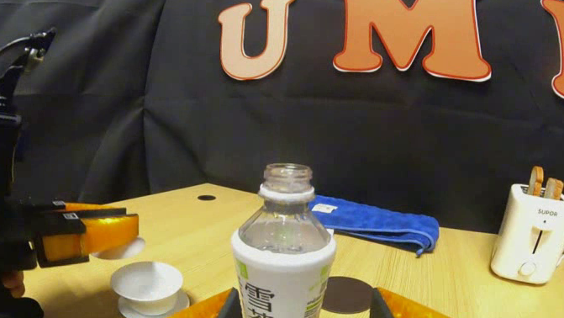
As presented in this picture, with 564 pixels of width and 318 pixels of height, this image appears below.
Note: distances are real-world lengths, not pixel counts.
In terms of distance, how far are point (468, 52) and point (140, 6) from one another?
1.087m

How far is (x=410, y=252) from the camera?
0.417 m

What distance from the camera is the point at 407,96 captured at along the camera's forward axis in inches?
19.89

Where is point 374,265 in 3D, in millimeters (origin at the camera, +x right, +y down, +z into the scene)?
(149, 195, 384)

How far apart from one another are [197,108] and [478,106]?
754 mm

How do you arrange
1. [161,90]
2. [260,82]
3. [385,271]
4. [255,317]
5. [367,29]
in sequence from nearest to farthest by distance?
[255,317]
[385,271]
[367,29]
[260,82]
[161,90]

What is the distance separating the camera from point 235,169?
782 mm

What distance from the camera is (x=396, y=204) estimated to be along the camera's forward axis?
1.839ft

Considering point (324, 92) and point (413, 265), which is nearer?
point (413, 265)

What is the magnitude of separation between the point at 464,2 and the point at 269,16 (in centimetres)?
49.5

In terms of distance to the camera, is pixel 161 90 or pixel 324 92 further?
pixel 161 90

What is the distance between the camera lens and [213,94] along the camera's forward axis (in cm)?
77.1

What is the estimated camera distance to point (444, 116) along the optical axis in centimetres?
47.1

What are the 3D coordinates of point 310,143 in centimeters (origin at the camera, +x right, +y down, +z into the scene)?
(6.8, -4.3, 64.1)

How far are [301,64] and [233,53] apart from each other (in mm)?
226

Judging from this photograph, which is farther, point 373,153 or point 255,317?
point 373,153

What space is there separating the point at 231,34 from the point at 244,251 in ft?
2.482

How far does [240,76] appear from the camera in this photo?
70.8cm

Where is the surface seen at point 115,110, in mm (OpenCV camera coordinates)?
(-631, -217, 858)

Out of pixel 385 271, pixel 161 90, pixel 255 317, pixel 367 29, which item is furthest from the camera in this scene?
pixel 161 90

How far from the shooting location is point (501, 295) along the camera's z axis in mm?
247

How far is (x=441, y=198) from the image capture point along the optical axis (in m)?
0.507

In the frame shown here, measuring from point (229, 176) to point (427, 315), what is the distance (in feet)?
2.447
